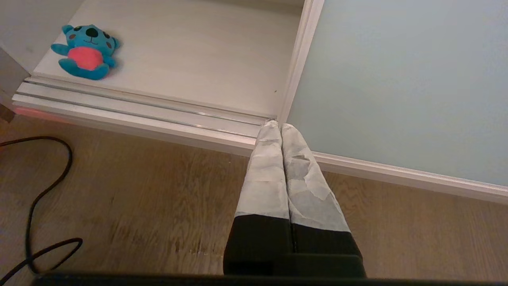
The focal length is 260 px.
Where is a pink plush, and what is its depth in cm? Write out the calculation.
Position in the image: (87, 56)
Edges: (83, 68), (88, 47)
Size in pixels = sqrt((88 - 83)**2 + (68 - 47)**2) = 22 px
Real size ~ 6.1 cm
Distance = focal length * real size / size in pixels = 260 * 6.1 / 22 = 72.1 cm
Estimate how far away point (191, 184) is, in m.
0.722
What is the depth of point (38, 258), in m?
0.615
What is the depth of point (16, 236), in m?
0.632
